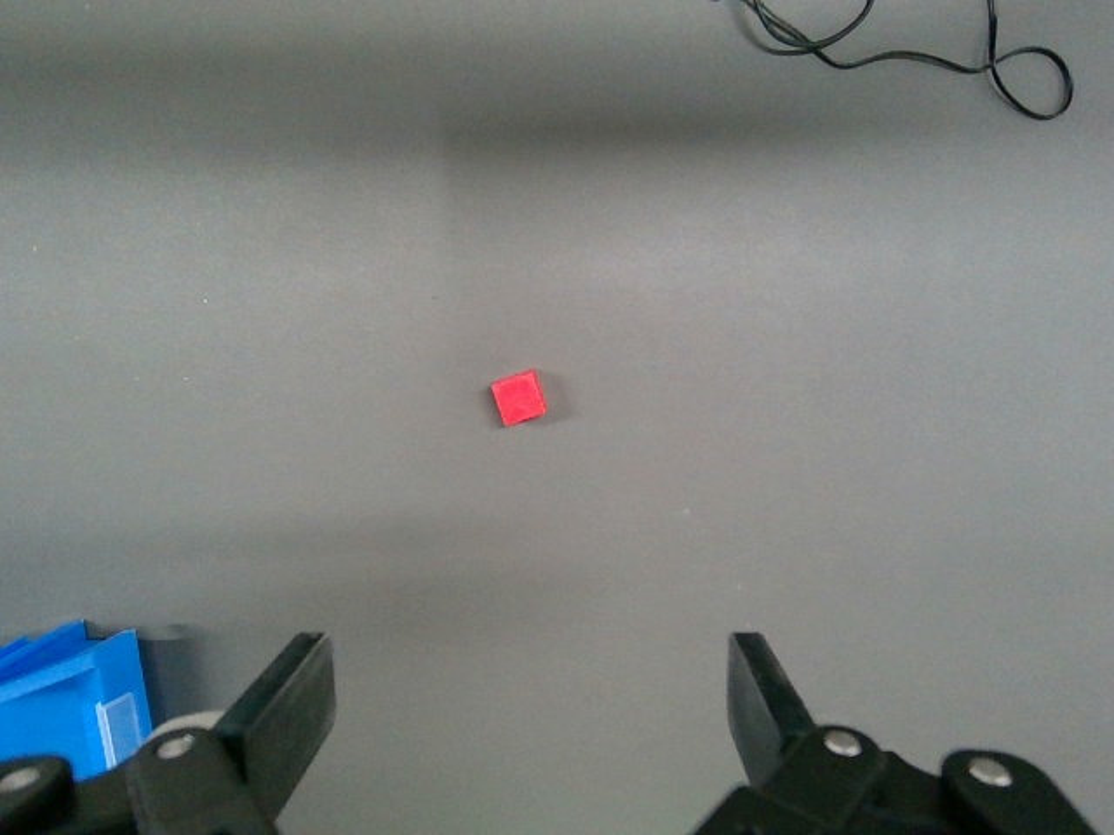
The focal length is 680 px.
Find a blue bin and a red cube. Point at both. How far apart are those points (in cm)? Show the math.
Blue bin: at (70, 694), depth ≈ 60.1 cm
Red cube: at (521, 397), depth ≈ 57.3 cm
Offset across the image ≈ 48.8 cm
Depth offset = 60.1 - 57.3 = 2.8 cm
Total distance = √(offset across the image² + depth offset²) = √(48.8² + 2.8²) = 48.9 cm
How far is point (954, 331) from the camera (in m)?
0.583
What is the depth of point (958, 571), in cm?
61.3
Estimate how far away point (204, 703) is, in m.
0.628
